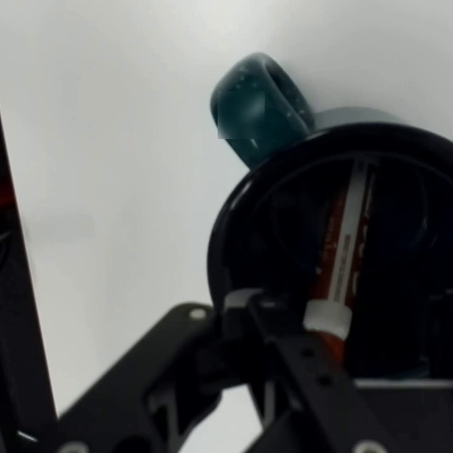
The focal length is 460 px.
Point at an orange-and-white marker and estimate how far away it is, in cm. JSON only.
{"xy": [327, 315], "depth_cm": 15.2}
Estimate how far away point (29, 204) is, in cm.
26.6
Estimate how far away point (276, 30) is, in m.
0.21
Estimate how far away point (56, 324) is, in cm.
29.4
